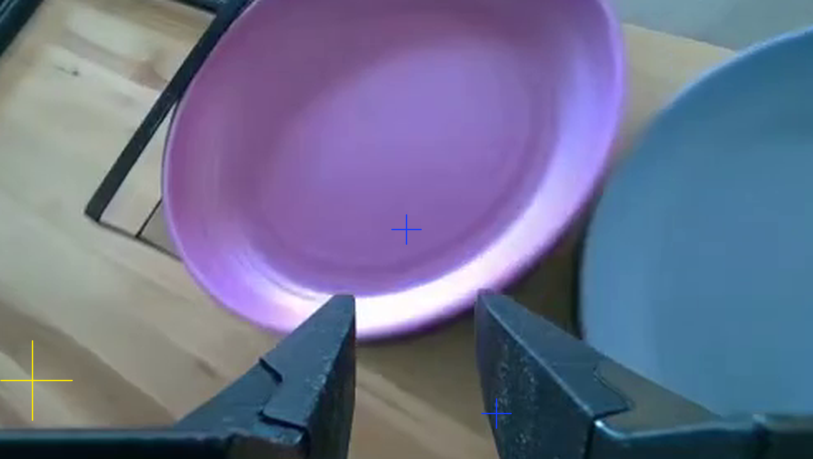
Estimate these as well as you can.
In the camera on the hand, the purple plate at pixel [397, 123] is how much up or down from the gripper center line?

Shift 1.4cm up to line up.

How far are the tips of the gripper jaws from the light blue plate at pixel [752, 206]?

My estimate: 15.3cm.

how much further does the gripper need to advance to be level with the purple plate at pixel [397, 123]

Roughly 13.8cm ahead of the tips.

